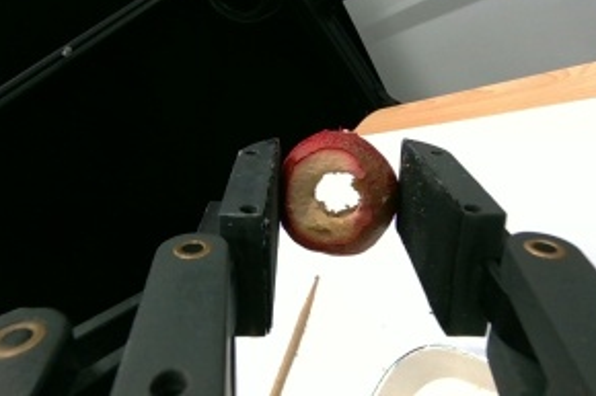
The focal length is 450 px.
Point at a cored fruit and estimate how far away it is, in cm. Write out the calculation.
Pixel: (329, 230)
Edges: (338, 130), (342, 253)
Size in the image = sqrt((342 - 338)^2 + (253 - 130)^2) = 123 px
Real size: about 2.4 cm
Distance = focal length * real size / size in the image = 450 * 2.4 / 123 = 8.8 cm
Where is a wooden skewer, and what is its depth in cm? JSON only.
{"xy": [290, 349], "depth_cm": 33.1}
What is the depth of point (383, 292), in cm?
31.9
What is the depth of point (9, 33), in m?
1.068
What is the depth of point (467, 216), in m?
0.070
